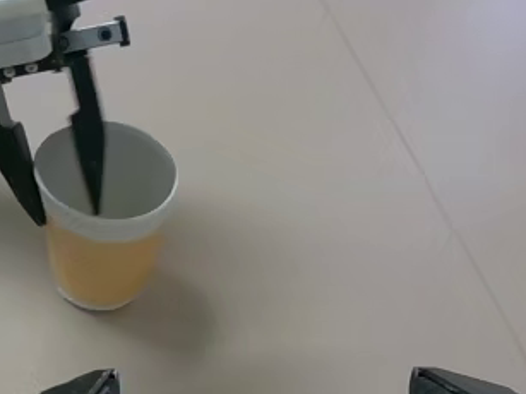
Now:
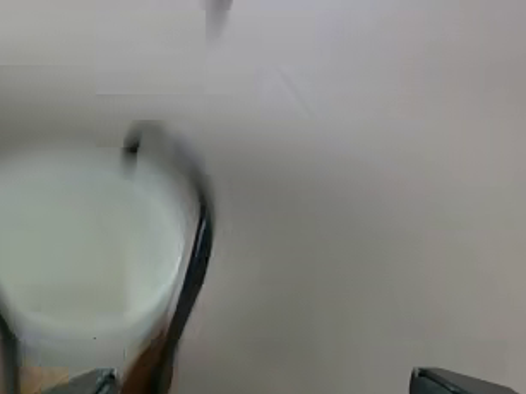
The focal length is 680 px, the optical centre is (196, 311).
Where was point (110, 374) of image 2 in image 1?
on the gripper
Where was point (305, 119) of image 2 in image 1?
[446, 338]
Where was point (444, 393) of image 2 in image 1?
on the gripper
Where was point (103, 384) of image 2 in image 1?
on the gripper
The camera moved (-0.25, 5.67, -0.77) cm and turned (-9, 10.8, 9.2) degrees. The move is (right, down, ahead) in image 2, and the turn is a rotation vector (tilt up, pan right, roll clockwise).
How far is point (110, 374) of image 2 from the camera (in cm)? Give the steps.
Same point in image 1: it moves with the camera, so can't triangulate
Depth by eye ≈ 10.1 cm
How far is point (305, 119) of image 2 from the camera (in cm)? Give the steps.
Same point in image 1: (446, 338)
Lens distortion: small
With the camera's turn undone = (446, 338) rotated by (9, -10.8, -9.2) degrees = (303, 203)
Parallax in y = 203 - 119 = 84 px
Pixels from centre = 203 - 311 = -108 px
Depth = (focal length × move down - pixels from centre × move ahead) / parallax = (680 × 5.67 - (-108) × (-0.77)) / 84 = (3855.6 - 83.16) / 84 = 3772.44 / 84 = 44.9 cm
